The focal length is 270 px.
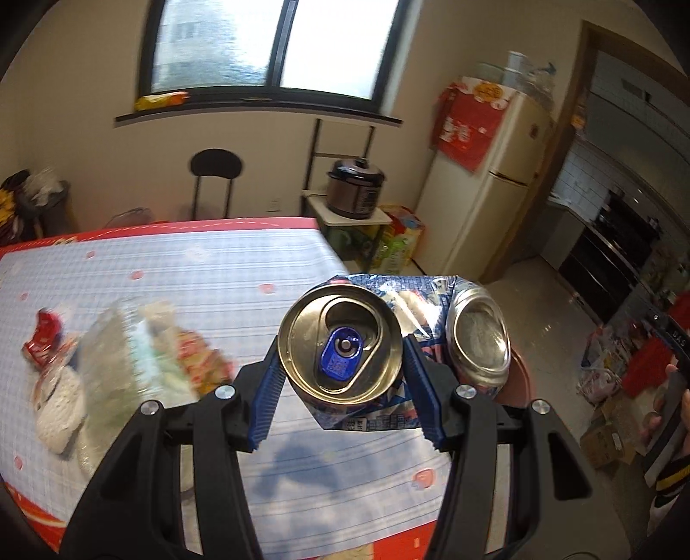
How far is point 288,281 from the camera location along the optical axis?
18.46 inches

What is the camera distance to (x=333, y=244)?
1.543 metres

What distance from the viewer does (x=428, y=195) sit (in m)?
1.666

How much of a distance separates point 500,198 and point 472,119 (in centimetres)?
49.4

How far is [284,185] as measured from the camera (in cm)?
143.1

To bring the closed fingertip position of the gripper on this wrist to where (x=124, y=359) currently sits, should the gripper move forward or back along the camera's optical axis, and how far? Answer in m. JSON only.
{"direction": "forward", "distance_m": 0.029}

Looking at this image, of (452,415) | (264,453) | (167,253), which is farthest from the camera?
(167,253)

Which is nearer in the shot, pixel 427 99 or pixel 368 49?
pixel 368 49

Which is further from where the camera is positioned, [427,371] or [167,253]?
[167,253]

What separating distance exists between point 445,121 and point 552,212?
5.445ft

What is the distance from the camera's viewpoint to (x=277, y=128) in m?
1.172

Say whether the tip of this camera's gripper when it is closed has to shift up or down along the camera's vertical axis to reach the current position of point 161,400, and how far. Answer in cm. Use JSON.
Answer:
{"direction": "down", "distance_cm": 5.8}

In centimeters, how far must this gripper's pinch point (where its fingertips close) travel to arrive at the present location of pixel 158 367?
16.7

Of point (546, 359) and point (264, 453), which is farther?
point (546, 359)

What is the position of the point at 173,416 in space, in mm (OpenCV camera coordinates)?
(-55, 45, 63)

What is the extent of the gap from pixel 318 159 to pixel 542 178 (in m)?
1.452

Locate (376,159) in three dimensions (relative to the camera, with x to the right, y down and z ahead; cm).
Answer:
(19.6, -73.2, 154.4)

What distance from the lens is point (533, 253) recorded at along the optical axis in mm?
2481

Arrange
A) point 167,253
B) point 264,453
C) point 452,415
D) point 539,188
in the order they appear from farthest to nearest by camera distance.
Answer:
point 539,188 > point 167,253 > point 264,453 > point 452,415

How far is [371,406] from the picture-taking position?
11.6 centimetres

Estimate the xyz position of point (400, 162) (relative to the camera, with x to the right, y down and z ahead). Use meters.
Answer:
(0.366, -0.760, 1.626)

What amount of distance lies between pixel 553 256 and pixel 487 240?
1724 mm

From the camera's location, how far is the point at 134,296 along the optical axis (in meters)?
0.357

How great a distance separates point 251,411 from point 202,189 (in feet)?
4.675

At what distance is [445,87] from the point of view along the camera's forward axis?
4.281 ft

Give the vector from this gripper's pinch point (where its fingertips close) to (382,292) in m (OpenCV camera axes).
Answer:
(0.021, -0.026, 0.015)

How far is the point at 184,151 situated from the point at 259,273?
3.363 feet
